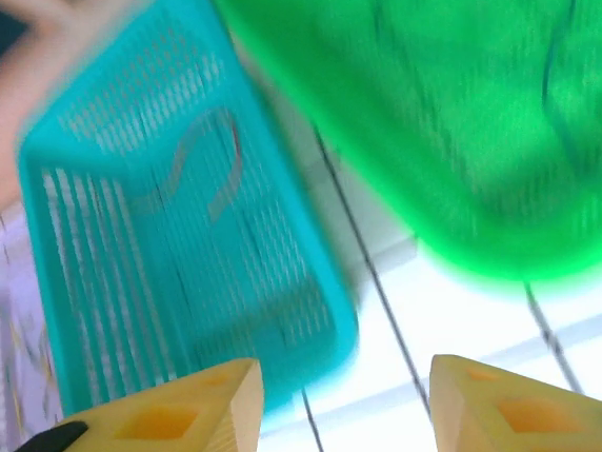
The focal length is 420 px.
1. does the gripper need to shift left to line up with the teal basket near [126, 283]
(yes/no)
Yes.
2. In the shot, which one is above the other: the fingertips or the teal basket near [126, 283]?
The teal basket near [126, 283] appears above the fingertips in the shot.
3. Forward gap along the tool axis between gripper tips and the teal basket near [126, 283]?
Roughly 275 mm ahead of the tips.
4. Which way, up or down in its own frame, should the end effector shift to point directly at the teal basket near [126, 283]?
The gripper should go down.
